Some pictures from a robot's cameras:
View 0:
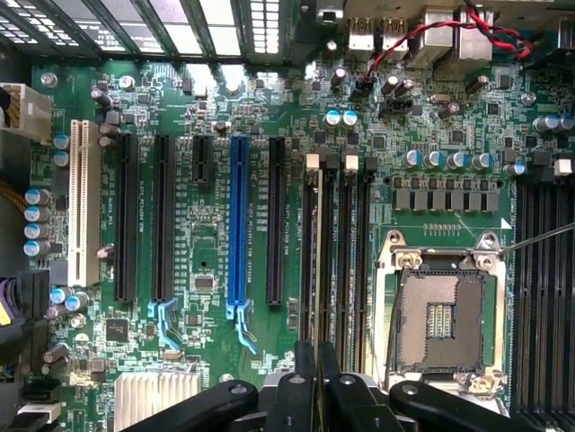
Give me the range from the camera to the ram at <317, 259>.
The ram at <317, 259> sits about 0.197 m away.
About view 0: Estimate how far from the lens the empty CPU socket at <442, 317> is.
The camera is 0.203 m from the empty CPU socket at <442, 317>.
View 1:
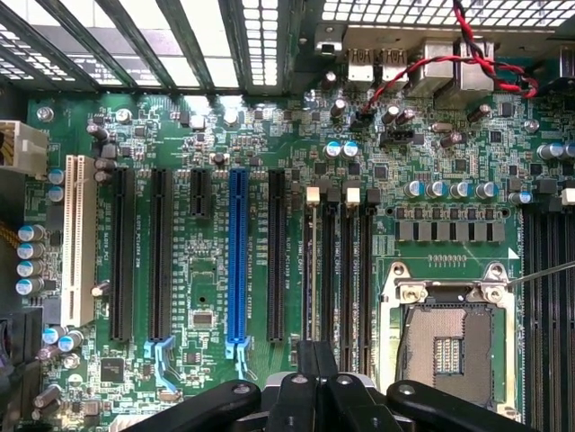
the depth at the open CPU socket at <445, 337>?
That's 0.194 m.
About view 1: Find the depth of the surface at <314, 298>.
Approximately 0.193 m.
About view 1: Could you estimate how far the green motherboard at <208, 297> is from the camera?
The depth is 0.192 m.
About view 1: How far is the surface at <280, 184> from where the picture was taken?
Approximately 0.186 m.
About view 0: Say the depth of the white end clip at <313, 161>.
The depth is 0.181 m.
